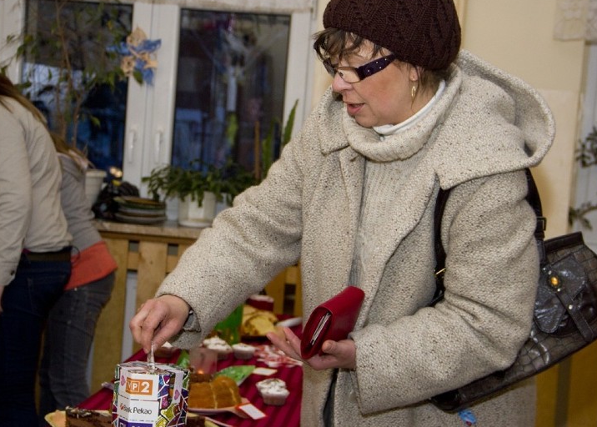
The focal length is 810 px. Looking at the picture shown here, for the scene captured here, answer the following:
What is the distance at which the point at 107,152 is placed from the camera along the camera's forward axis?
406 cm

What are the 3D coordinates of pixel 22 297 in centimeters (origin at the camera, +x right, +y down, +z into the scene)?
(-92, 28, 269)

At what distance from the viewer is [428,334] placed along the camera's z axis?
1.29 meters

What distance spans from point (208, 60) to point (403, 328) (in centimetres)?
291

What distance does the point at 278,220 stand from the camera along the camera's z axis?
157 centimetres

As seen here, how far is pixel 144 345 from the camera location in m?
1.33

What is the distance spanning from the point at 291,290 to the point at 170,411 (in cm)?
261

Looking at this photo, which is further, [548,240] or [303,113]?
[303,113]

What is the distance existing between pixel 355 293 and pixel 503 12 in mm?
2103

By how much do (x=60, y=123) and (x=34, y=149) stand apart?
1186mm

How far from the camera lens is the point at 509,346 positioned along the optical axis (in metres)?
1.30

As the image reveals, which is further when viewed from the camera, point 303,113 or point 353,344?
point 303,113

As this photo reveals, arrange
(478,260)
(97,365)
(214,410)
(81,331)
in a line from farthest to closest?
(97,365)
(81,331)
(214,410)
(478,260)

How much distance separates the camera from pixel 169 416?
1100 mm

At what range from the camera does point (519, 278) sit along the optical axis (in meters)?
1.29

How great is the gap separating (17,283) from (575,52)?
7.28 feet

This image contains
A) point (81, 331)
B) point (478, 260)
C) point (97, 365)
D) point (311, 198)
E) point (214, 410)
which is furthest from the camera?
point (97, 365)

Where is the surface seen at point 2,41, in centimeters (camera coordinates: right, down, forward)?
(-147, -86, 400)

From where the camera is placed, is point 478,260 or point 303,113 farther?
point 303,113

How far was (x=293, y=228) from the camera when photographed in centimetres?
159

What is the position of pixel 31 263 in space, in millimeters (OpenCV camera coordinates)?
(-903, 170, 2719)

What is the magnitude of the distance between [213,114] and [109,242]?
2.79 ft

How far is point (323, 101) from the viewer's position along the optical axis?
1577mm
